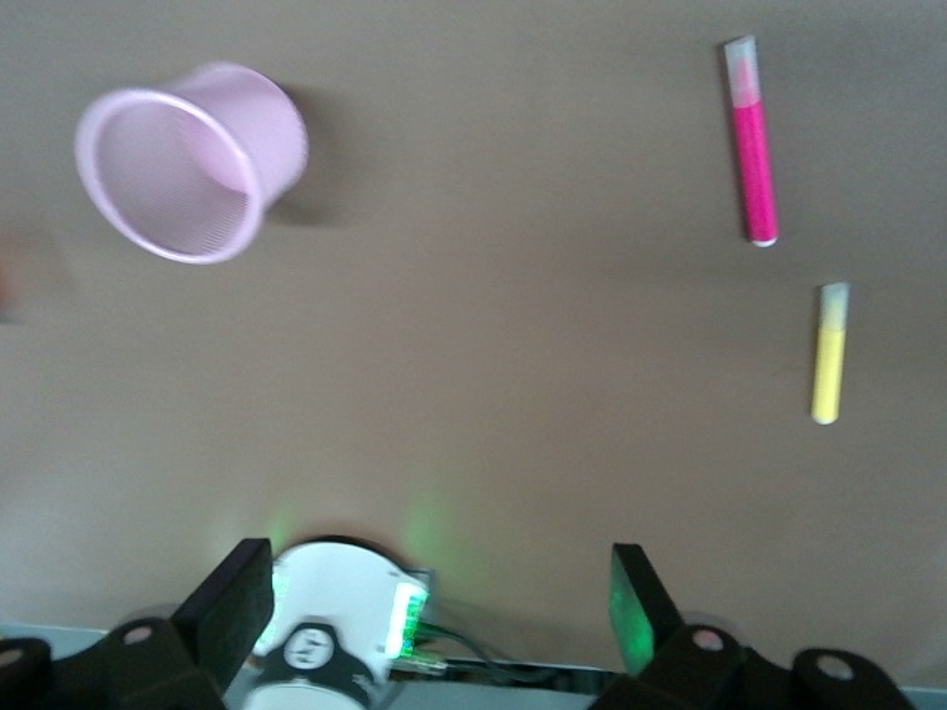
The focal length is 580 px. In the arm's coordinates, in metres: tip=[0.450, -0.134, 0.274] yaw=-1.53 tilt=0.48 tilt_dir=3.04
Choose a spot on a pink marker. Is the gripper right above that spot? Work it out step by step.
Pink marker: pixel (742, 51)
Where the gripper would land: (490, 237)
Error right in the image ≈ 0.144 m
Error up in the image ≈ 0.115 m
Image right, in the arm's axes = (cos(yaw), sin(yaw)) = (cos(-1.53), sin(-1.53)) = (0.041, -0.999)
Image up, in the arm's axes = (-sin(yaw), cos(yaw)) = (0.999, 0.041)
Move = error right × image right + error up × image up = 0.144 × (0.041, -0.999) + 0.115 × (0.999, 0.041) = (0.121, -0.139) m
New position = tip + move = (0.450, -0.134) + (0.121, -0.139) = (0.571, -0.273) m
Length of the move = √(0.121² + (-0.139)²) = 0.184 m
Lined up (within 0.02 m)? 0.184 ≥ 0.02, so no
